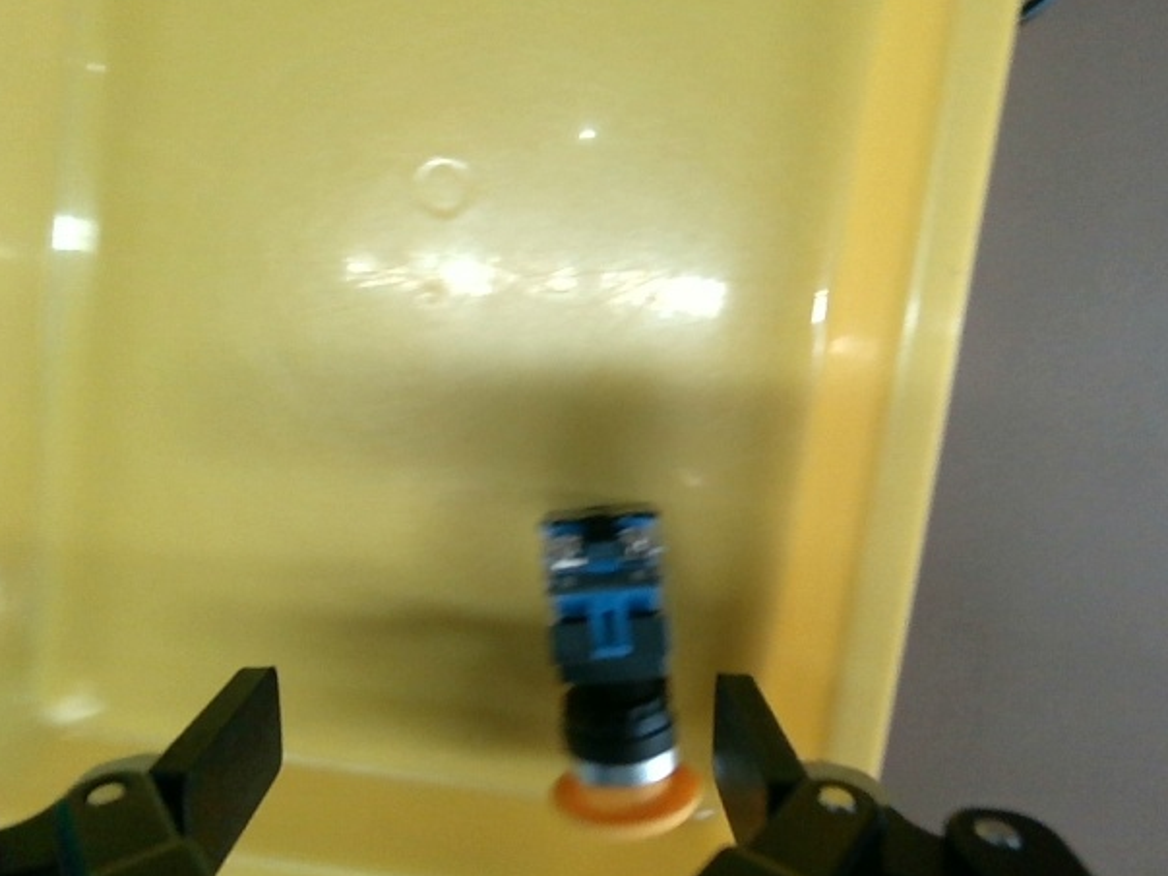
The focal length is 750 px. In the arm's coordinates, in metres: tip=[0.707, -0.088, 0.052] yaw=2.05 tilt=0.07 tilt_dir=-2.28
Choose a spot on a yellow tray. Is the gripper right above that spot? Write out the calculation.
Yellow tray: pixel (343, 266)
Spot straight below the gripper: (518, 617)
Gap right in the image ≈ -0.046 m
Gap up in the image ≈ 0.100 m
Image right, in the arm's axes = (cos(yaw), sin(yaw)) = (cos(2.05), sin(2.05)) = (-0.461, 0.887)
Image up, in the arm's axes = (-sin(yaw), cos(yaw)) = (-0.887, -0.461)
Move = gap right · image right + gap up · image up = -0.046 · (-0.461, 0.887) + 0.100 · (-0.887, -0.461) = (-0.067, -0.087) m
New position = tip + move = (0.707, -0.088) + (-0.067, -0.087) = (0.640, -0.175) m
Length of the move = √((-0.067)² + (-0.087)²) = 0.110 m
Lined up (within 0.02 m)? 0.110 ≥ 0.02, so no
